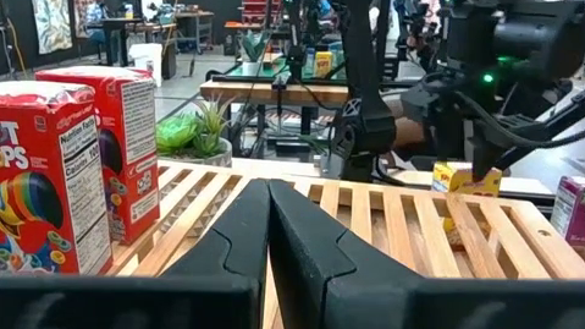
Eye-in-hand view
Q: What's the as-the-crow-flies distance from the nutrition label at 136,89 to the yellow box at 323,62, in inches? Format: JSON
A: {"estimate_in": 65.2}
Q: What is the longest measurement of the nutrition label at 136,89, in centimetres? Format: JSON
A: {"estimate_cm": 5.4}
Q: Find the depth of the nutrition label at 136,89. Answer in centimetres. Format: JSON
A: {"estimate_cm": 26.7}
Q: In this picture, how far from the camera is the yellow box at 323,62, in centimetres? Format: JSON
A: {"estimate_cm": 182.8}
